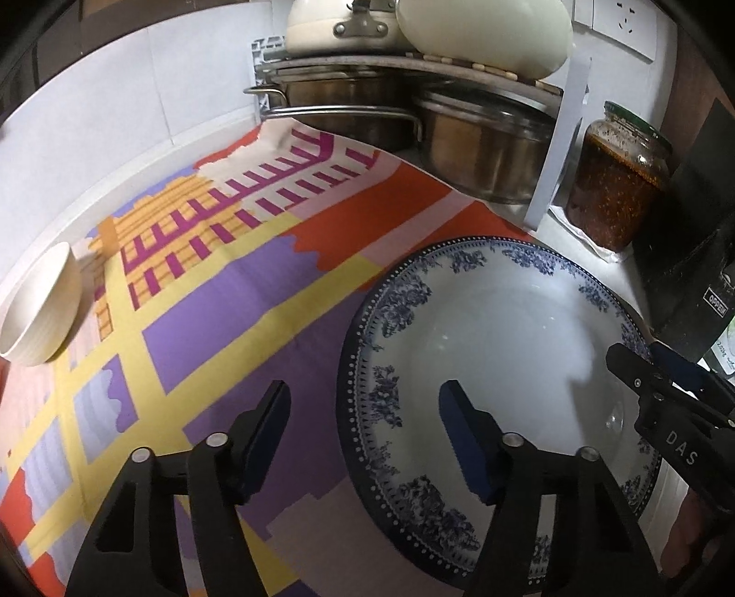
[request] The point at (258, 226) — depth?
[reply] 20.7 centimeters.
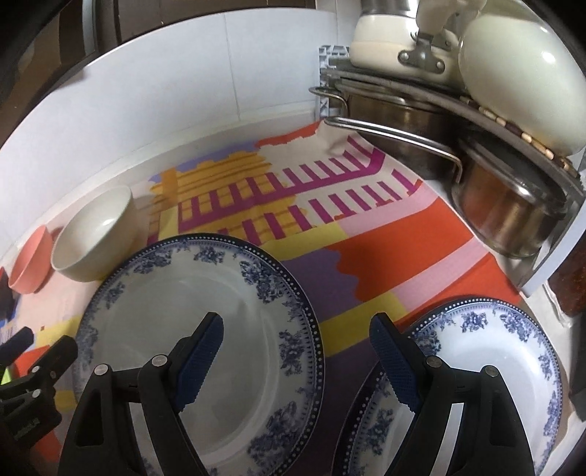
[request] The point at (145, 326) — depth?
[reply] 14.3 centimeters.
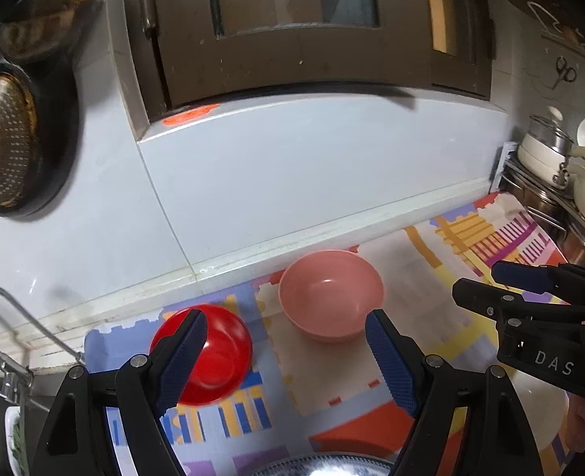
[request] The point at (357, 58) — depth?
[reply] 20.8 centimeters.
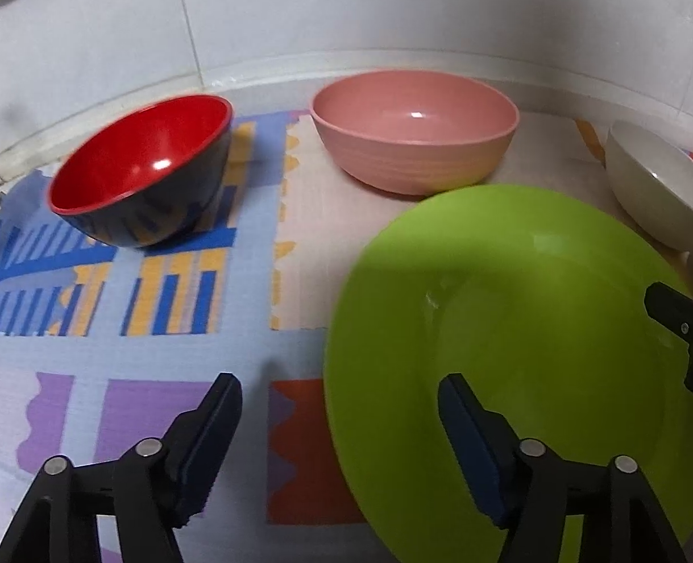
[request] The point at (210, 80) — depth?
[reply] 24.6 centimeters.
